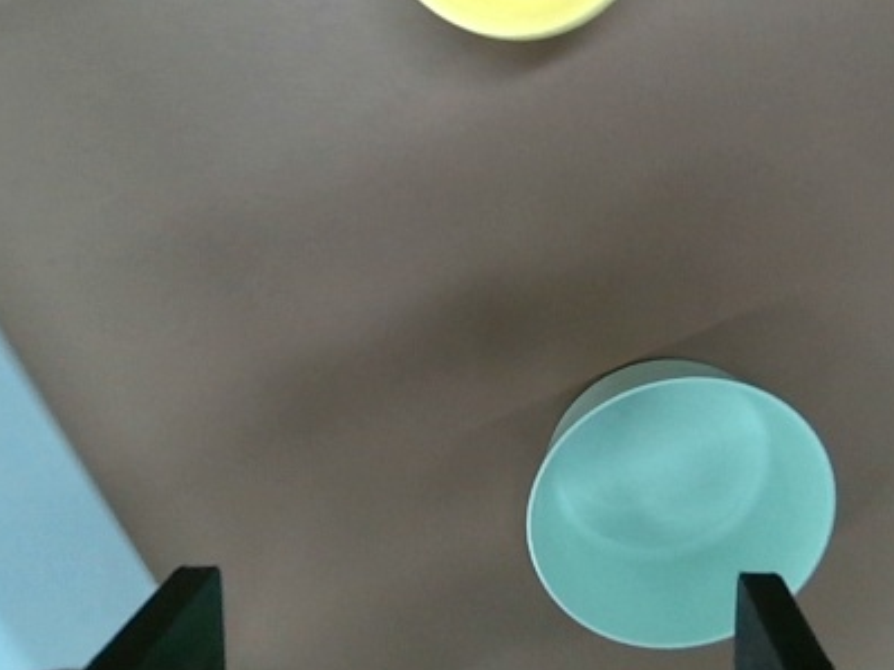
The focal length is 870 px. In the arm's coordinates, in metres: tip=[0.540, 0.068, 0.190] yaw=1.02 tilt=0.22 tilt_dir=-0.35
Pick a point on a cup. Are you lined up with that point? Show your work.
Cup: at (682, 482)
Where the gripper would land: (490, 266)
Error right in the image ≈ 0.083 m
Error up in the image ≈ -0.106 m
Image right, in the arm's axes = (cos(yaw), sin(yaw)) = (cos(1.02), sin(1.02)) = (0.523, 0.852)
Image up, in the arm's axes = (-sin(yaw), cos(yaw)) = (-0.852, 0.523)
Move = error right × image right + error up × image up = 0.083 × (0.523, 0.852) + (-0.106) × (-0.852, 0.523) = (0.134, 0.015) m
Target = tip + move = (0.540, 0.068) + (0.134, 0.015) = (0.674, 0.083) m
Distance to move = √(0.134² + 0.015²) = 0.135 m
Lined up (within 0.02 m)? 0.135 ≥ 0.02, so no
